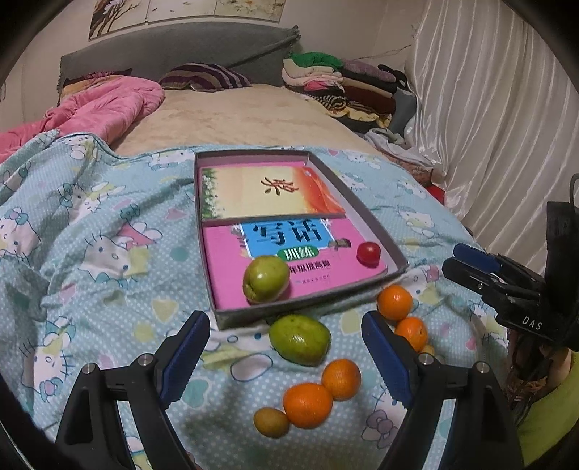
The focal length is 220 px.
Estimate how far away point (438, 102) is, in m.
1.09
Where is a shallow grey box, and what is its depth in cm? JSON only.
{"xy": [366, 213], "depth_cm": 30.7}
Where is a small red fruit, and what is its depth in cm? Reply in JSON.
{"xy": [368, 253], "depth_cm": 25.4}
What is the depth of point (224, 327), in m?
0.18
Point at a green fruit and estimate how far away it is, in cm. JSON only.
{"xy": [266, 278], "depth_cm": 18.6}
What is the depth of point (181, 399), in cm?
12.4
